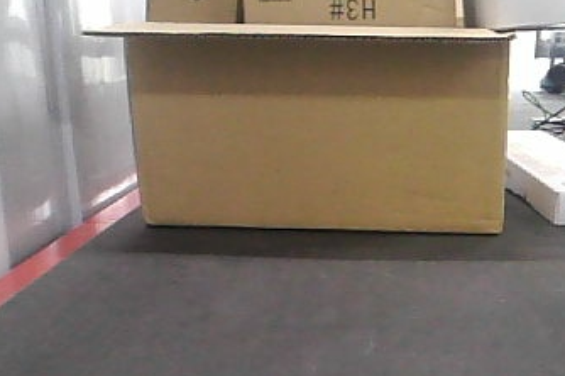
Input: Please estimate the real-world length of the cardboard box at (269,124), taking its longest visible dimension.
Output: 436 mm
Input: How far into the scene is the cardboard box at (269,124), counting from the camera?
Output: 983 mm
